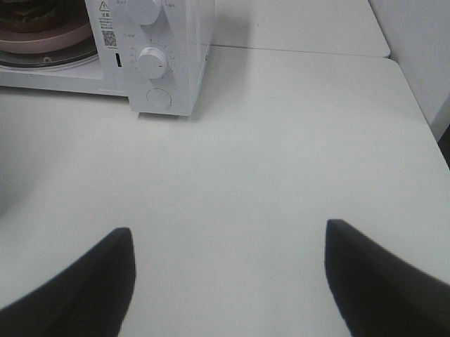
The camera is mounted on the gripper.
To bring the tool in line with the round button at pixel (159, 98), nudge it left.
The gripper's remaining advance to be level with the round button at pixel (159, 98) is 40 cm.
